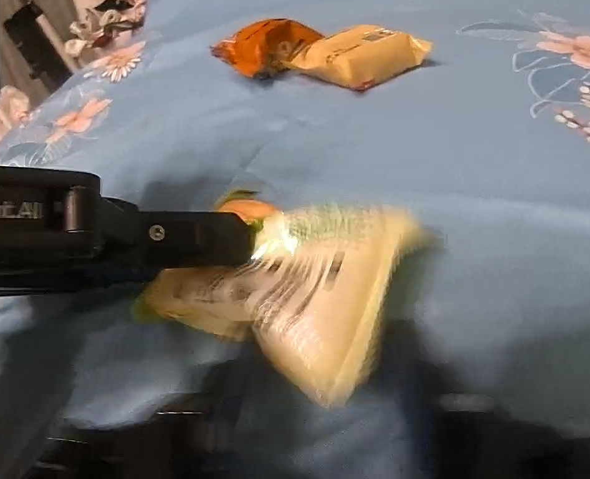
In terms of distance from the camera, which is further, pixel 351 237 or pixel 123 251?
pixel 351 237

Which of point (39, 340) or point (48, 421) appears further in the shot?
point (39, 340)

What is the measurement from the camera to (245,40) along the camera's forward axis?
0.279 meters

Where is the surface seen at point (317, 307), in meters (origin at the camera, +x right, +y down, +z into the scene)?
(0.007, 0.020, 0.113)

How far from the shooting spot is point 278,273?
12.4cm

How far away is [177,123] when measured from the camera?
27.1 centimetres

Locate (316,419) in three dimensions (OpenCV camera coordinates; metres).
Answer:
(0.006, 0.053, 0.105)

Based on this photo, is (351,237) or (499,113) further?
(499,113)

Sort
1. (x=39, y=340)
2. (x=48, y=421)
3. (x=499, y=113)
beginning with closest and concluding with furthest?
1. (x=48, y=421)
2. (x=39, y=340)
3. (x=499, y=113)

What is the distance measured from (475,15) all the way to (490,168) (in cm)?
29.5

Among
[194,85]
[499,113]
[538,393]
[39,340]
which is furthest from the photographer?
[194,85]

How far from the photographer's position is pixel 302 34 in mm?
282

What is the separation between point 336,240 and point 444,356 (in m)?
0.051

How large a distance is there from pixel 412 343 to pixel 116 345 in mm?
112

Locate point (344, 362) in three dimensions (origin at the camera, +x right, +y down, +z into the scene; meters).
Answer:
(0.013, 0.034, 0.103)

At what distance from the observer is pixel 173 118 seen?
0.918 feet

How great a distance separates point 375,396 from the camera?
106 millimetres

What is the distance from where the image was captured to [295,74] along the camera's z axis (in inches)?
11.46

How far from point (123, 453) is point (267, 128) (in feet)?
0.669

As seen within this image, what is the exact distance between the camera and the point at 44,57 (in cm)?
106.0

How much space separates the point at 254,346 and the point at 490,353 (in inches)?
2.96

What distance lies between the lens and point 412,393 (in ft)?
0.330

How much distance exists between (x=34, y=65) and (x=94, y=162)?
1.253 meters
